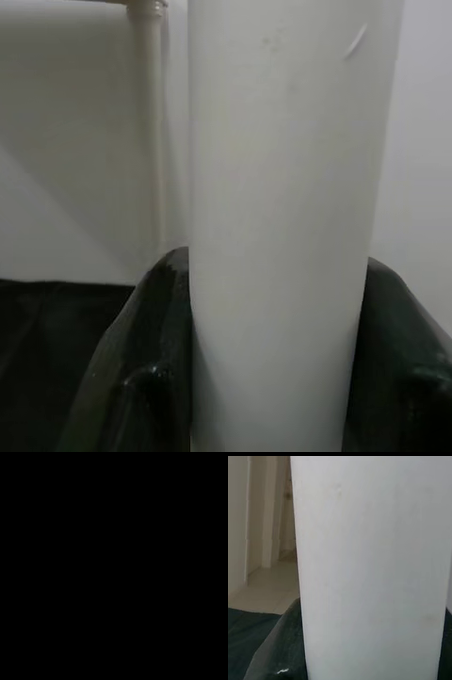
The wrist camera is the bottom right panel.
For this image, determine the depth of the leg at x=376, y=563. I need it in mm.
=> 54mm
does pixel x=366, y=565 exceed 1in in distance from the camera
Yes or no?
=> Yes
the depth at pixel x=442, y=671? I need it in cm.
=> 6.1cm
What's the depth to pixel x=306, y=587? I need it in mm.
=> 60mm
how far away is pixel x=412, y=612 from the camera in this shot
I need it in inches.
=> 2.2in
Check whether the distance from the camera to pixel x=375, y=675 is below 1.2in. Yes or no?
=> No
